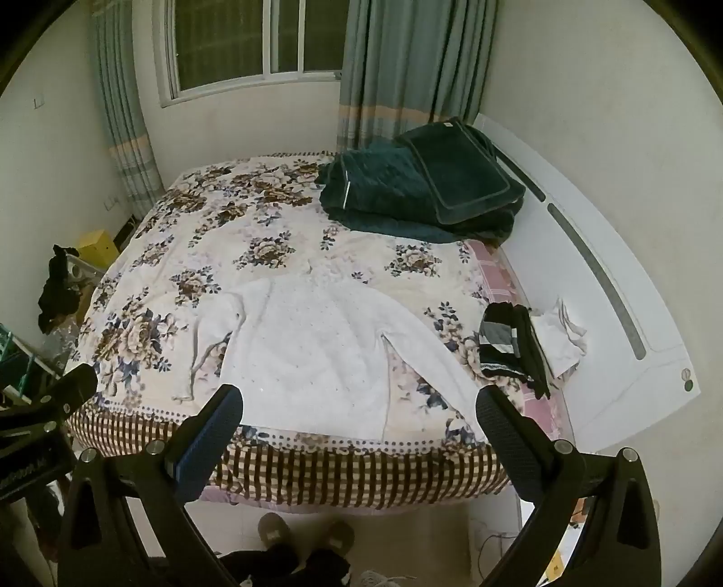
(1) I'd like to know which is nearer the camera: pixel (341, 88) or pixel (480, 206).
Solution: Pixel (480, 206)
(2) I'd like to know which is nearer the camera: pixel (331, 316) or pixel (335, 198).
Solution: Pixel (331, 316)
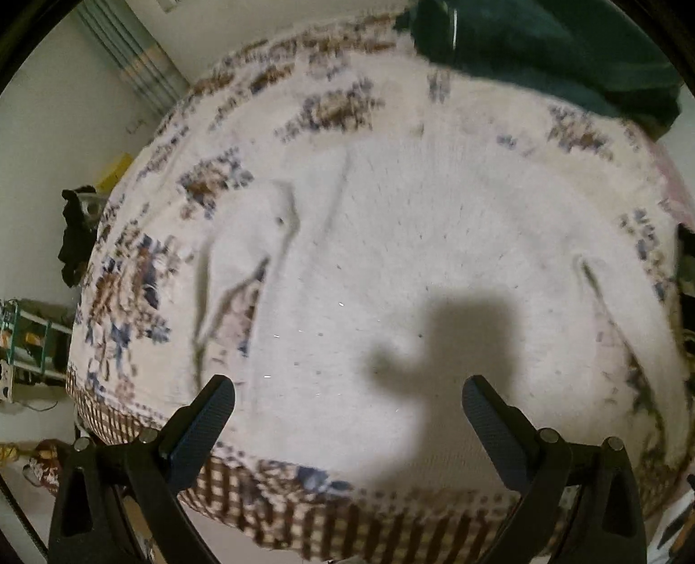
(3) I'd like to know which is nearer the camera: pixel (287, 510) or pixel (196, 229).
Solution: Pixel (287, 510)
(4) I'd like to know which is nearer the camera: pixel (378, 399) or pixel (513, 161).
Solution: Pixel (378, 399)
